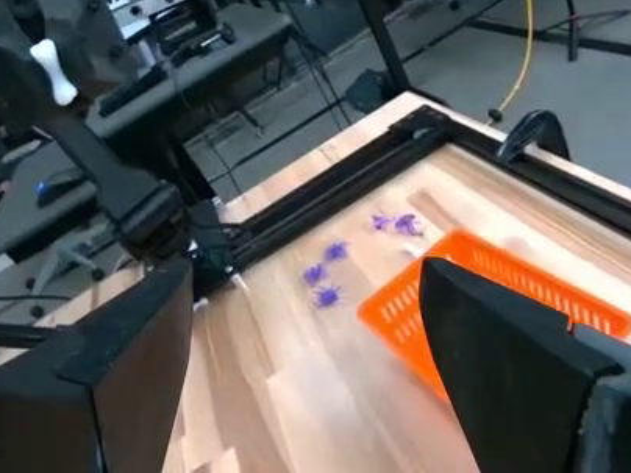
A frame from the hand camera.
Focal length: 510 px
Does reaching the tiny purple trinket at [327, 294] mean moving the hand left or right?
Right

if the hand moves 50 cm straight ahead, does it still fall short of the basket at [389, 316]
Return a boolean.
False

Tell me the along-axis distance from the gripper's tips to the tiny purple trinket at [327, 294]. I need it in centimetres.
~35.2 cm

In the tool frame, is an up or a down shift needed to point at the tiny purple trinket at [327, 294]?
Down

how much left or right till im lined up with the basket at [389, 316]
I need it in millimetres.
89 mm to the right

